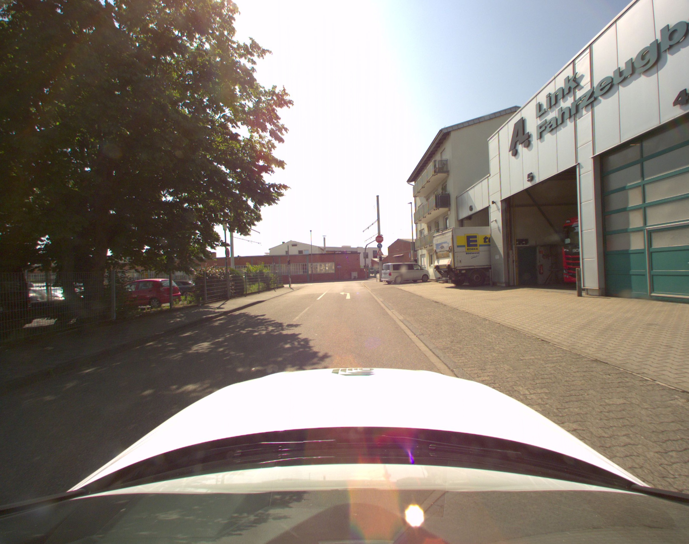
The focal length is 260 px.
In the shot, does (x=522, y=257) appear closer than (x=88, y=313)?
No

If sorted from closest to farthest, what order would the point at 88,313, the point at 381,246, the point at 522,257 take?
the point at 88,313, the point at 522,257, the point at 381,246

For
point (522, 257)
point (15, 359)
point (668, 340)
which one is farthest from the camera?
point (522, 257)

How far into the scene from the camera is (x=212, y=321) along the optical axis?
8.93 meters

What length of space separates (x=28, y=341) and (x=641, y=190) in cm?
1625

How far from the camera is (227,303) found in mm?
12976

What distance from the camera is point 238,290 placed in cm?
1720

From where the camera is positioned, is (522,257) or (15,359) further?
(522,257)

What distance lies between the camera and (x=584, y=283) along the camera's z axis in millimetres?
9325

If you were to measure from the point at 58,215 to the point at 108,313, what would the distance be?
331 cm

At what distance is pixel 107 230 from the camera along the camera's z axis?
26.9 ft

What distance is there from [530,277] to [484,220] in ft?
21.3

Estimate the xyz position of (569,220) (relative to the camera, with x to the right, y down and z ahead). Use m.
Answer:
(10.33, -2.33, 12.11)

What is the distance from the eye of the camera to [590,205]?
9010 mm

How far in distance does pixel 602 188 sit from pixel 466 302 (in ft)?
19.1

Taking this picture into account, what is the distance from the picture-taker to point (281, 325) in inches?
292

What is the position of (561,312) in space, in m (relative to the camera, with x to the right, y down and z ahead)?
(5.54, 1.08, 6.75)

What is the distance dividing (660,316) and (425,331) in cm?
496

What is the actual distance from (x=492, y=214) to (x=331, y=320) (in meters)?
12.3

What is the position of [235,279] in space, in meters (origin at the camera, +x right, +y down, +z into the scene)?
(-7.49, 0.56, 17.00)

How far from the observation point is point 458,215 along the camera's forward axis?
64.8 ft

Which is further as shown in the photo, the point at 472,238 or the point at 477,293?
the point at 472,238

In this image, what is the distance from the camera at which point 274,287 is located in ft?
78.6
